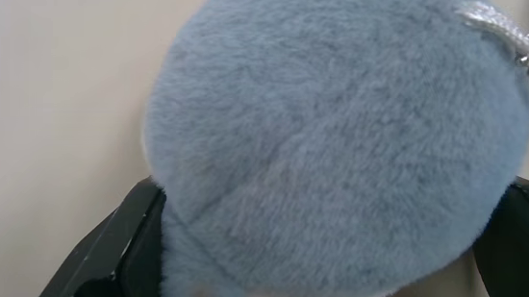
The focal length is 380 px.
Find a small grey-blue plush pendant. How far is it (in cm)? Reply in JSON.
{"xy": [328, 126], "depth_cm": 6.5}
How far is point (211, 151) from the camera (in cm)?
6.8
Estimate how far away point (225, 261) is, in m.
0.070
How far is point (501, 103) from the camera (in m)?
0.070
